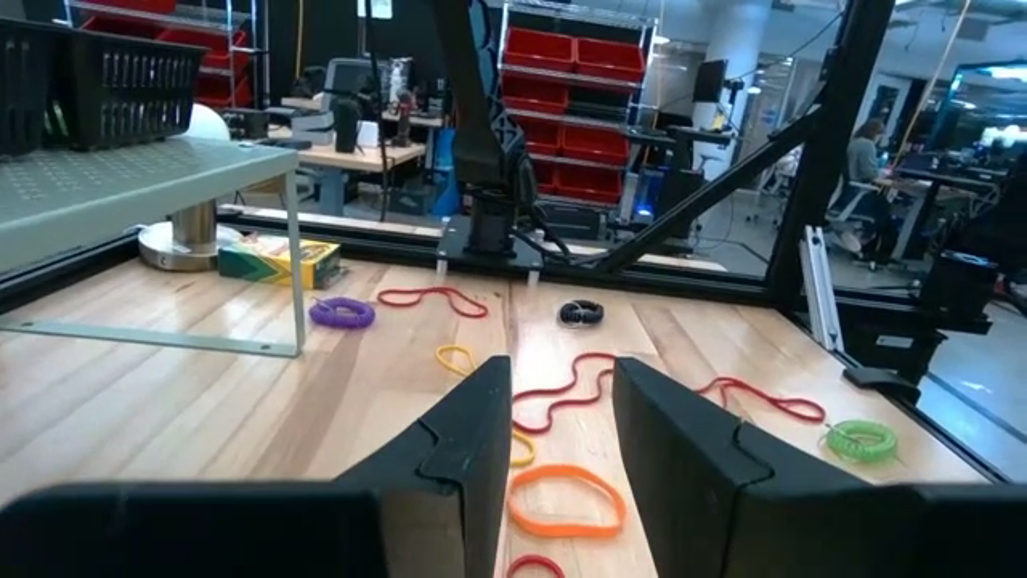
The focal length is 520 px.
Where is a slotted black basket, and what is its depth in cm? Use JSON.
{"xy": [122, 93], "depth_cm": 25.6}
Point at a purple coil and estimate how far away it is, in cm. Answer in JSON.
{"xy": [355, 318], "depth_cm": 44.5}
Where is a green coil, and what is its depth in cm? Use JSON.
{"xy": [860, 440], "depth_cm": 36.0}
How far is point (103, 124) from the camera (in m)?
0.25
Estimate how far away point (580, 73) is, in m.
3.92
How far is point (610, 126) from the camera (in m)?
3.79
